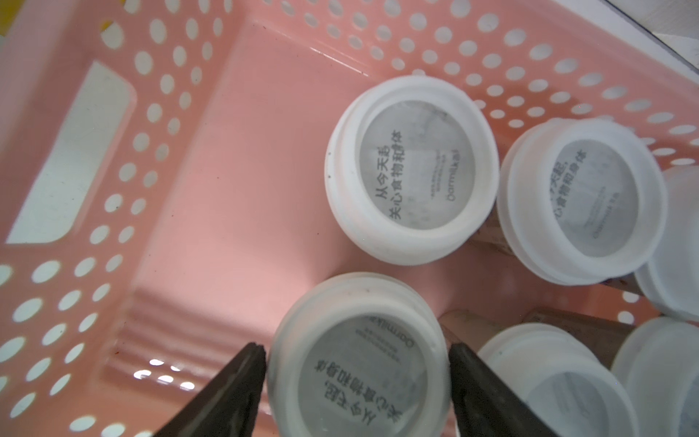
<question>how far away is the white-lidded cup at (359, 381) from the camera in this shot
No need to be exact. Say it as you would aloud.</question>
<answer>Eighty-seven millimetres.</answer>
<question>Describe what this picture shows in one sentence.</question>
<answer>A dark two-fingered gripper is at a white-lidded container inside a pink basket with small holes in its sides, with several similar containers on the right.</answer>
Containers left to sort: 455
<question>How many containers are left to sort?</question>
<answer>There are 455 containers left to sort.</answer>
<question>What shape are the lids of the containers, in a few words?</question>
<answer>Round, like discs</answer>
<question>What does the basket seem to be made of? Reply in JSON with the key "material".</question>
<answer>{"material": "plastic"}</answer>
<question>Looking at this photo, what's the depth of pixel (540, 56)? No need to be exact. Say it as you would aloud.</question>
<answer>One hundred twenty-one millimetres.</answer>
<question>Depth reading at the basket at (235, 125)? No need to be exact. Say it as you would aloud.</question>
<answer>One hundred sixty millimetres.</answer>
